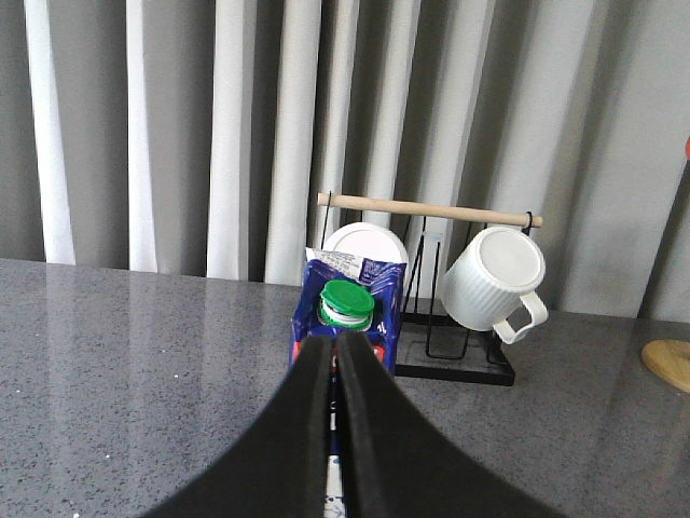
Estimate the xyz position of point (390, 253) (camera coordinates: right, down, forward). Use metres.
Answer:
(0.043, 0.014, 0.498)

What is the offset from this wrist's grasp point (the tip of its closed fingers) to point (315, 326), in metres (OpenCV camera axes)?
(-0.016, 0.015, 0.169)

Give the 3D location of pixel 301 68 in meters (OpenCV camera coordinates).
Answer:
(-0.054, -0.206, 0.651)

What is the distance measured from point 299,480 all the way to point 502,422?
0.500 metres

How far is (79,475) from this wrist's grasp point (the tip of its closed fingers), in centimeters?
37.4

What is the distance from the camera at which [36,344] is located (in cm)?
55.1

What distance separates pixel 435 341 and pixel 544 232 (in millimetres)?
239

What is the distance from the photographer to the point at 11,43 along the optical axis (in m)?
0.696

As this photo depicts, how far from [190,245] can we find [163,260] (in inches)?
1.64

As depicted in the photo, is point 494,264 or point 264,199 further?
point 264,199

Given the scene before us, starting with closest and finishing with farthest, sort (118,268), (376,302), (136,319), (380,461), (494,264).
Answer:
(380,461)
(376,302)
(494,264)
(136,319)
(118,268)

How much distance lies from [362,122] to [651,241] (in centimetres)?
41.5

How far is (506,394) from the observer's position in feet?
1.834

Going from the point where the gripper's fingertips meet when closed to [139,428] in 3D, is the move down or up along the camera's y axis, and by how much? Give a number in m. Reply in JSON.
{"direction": "down", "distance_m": 0.128}

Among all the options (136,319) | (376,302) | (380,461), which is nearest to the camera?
(380,461)

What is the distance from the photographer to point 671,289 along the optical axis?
75.0 centimetres

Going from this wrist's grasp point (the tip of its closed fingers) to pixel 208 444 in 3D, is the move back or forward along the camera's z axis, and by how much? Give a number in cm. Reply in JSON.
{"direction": "forward", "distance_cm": 32.8}

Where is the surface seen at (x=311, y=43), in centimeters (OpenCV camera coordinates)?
(-4.2, -23.4, 64.4)

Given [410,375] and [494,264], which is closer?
[494,264]

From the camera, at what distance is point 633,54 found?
0.657m

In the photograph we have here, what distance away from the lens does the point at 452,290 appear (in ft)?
1.835

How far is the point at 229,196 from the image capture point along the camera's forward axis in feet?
2.337

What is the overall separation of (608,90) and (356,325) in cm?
56.1

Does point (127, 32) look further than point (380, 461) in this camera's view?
Yes

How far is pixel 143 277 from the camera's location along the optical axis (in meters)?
0.724

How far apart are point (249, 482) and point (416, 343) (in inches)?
22.79

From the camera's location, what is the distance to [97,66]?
0.685m
